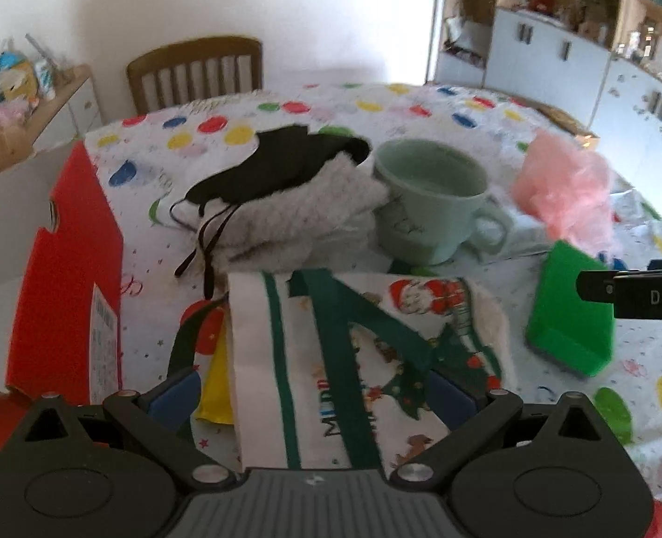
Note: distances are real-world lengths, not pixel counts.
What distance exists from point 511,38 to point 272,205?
103.77 inches

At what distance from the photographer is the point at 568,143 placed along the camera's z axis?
279 millimetres

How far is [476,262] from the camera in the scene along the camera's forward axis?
0.874 ft

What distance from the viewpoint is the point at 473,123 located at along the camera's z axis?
1.600 ft

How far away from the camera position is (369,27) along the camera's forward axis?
42.46 inches

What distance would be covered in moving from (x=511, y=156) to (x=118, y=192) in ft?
1.639

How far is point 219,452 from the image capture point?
0.165 metres

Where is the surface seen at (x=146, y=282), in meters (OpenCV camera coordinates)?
(-0.144, 0.009, 0.248)

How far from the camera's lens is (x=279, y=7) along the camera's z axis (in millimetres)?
924

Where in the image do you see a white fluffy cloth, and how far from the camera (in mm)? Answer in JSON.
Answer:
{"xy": [299, 219], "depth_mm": 194}

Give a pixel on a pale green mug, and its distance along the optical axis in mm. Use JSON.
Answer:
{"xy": [434, 201], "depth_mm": 210}

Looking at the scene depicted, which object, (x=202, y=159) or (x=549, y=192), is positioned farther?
(x=202, y=159)

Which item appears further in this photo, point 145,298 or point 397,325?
point 145,298

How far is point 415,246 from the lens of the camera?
0.799 ft

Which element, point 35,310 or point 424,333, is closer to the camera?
point 35,310

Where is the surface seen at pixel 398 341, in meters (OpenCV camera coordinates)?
(0.036, 0.038, 0.181)

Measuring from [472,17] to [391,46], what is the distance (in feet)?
6.277

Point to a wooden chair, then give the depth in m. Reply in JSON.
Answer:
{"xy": [196, 72], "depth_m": 0.965}

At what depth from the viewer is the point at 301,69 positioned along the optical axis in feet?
3.674

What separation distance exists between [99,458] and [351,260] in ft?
0.755
